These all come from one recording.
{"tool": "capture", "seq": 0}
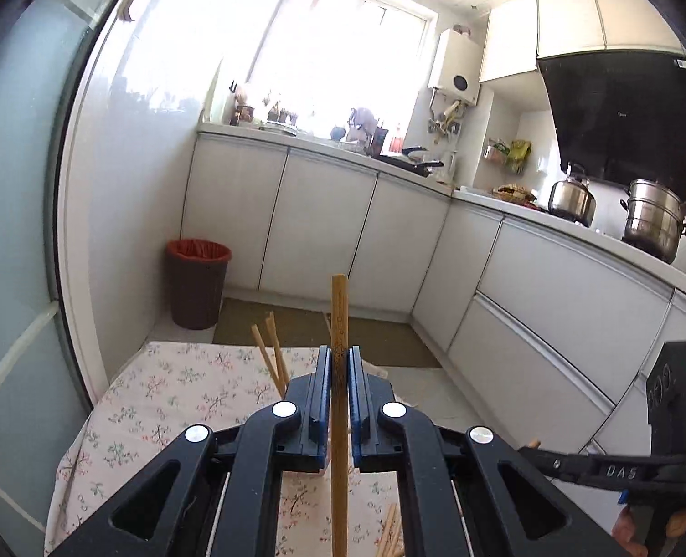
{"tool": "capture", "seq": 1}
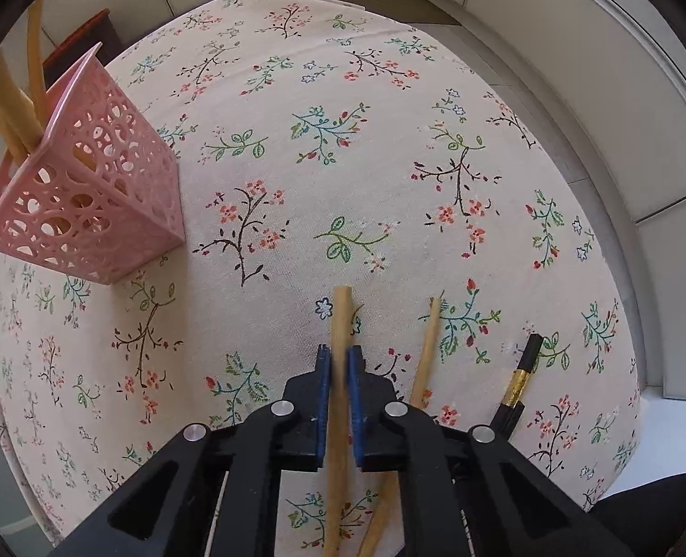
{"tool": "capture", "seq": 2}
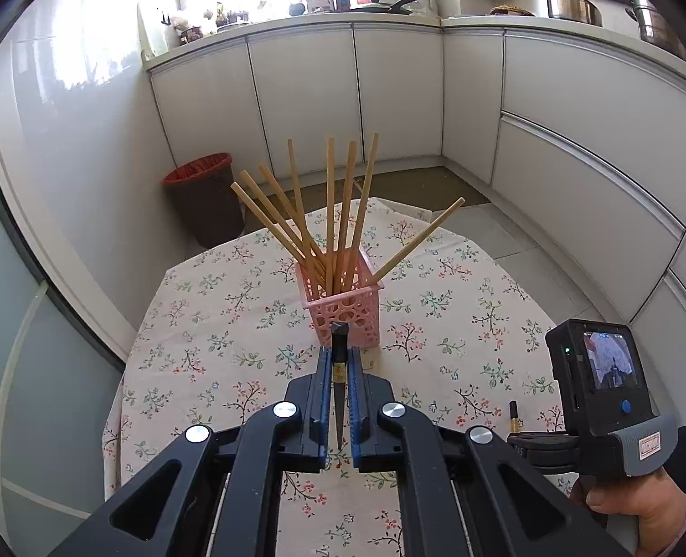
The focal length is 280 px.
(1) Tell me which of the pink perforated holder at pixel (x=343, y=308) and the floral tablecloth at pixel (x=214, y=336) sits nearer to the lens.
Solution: Of the two, the pink perforated holder at pixel (x=343, y=308) and the floral tablecloth at pixel (x=214, y=336), the one nearest the camera is the pink perforated holder.
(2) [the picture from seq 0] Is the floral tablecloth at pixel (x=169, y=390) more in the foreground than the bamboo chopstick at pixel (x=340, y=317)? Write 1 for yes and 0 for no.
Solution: 0
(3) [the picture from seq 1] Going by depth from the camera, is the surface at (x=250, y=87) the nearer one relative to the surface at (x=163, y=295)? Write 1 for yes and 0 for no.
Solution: 0
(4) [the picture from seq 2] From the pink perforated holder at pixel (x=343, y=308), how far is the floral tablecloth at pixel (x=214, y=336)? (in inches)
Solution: The vector from the pink perforated holder at pixel (x=343, y=308) to the floral tablecloth at pixel (x=214, y=336) has a length of 8.3 inches.
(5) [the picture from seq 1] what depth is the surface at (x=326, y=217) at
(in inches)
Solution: The range from the camera to the surface at (x=326, y=217) is 5.4 inches.
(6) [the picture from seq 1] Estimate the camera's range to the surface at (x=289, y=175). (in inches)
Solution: The surface at (x=289, y=175) sits 5.6 inches from the camera.
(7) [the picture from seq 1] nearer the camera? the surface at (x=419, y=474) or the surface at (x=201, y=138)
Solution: From the camera's viewpoint, the closer of the surface at (x=419, y=474) and the surface at (x=201, y=138) is the surface at (x=419, y=474).
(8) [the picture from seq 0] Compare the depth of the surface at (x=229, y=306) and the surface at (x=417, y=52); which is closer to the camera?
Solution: The surface at (x=229, y=306) and the surface at (x=417, y=52) differ in depth, and the closer of them is the surface at (x=229, y=306).
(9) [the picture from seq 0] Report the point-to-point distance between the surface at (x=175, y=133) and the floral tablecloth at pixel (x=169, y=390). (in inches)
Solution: The direct distance between the surface at (x=175, y=133) and the floral tablecloth at pixel (x=169, y=390) works out to 31.5 inches.
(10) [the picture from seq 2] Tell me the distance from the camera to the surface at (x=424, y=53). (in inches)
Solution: The surface at (x=424, y=53) lies at roughly 34.5 inches from the camera.
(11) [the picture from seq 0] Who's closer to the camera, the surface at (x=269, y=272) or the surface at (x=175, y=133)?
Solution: Comparing how far the surface at (x=269, y=272) and the surface at (x=175, y=133) are from the camera, the nearer is the surface at (x=175, y=133).
